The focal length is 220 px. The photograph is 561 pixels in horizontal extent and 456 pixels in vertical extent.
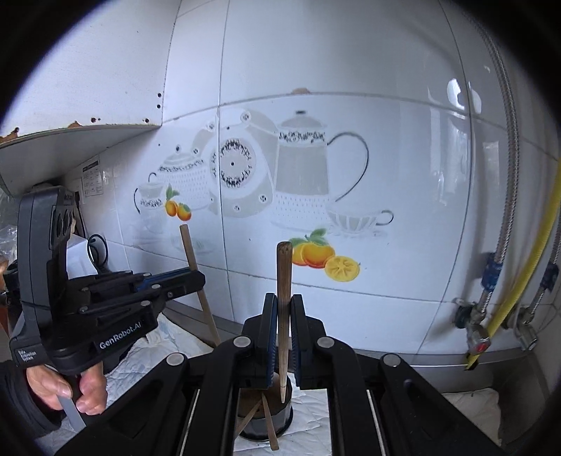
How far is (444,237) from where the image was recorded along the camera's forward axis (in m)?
0.210

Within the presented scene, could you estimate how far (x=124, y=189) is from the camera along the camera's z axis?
36.9 cm

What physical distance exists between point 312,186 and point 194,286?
0.559ft

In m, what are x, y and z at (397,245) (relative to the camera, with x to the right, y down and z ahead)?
(0.141, 0.005, 0.235)

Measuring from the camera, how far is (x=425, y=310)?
24.6 cm

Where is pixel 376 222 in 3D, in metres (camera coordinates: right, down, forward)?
(0.112, -0.022, 0.236)

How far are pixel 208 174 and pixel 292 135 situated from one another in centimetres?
13.3

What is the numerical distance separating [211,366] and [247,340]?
19 millimetres

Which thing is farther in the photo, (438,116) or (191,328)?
(191,328)

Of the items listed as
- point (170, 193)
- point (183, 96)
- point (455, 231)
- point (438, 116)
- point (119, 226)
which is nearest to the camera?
point (438, 116)

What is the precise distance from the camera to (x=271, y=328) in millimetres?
87

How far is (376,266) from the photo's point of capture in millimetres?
253

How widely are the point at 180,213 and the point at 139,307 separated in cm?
25.2

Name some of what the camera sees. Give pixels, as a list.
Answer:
- yellow hose (526, 274)
- white patterned cloth (168, 351)
- shelf (70, 144)

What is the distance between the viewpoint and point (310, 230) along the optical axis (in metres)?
0.267

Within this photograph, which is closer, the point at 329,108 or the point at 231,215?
the point at 329,108

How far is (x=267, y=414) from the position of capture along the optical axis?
0.199 m

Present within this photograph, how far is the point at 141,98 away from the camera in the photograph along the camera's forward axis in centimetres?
22.6
